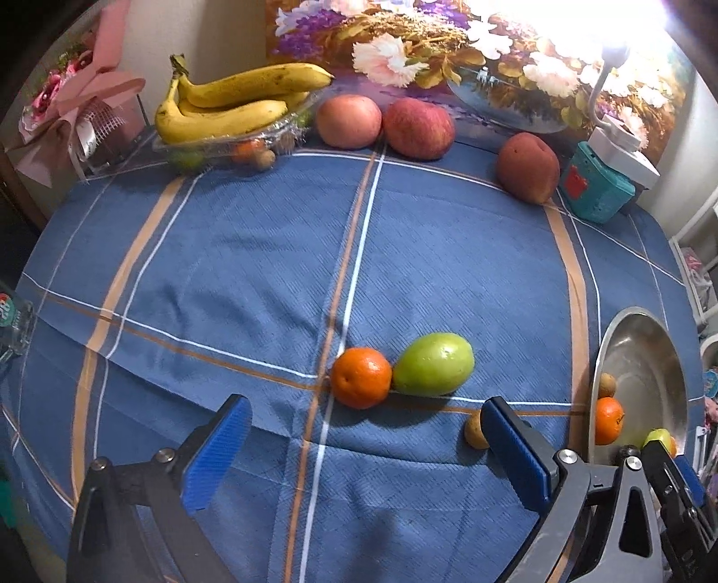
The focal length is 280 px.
In real life, the bigger of the reddish fruit seen at <528, 167> and the orange seen at <361, 378> is the reddish fruit.
Taking the reddish fruit seen at <528, 167> as reference, the orange seen at <361, 378> appears on the left side in the photo.
The way the green mango must go, vertically in the frame, to land at the reddish fruit seen at <528, 167> is up.
Pushing the reddish fruit seen at <528, 167> to the orange seen at <361, 378> moves it, in depth from the camera, closer
